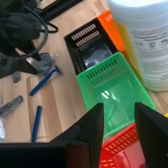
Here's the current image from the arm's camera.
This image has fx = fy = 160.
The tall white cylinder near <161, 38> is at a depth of 191 millimetres.
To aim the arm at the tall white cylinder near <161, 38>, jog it 56 millimetres to the right and 38 millimetres up.
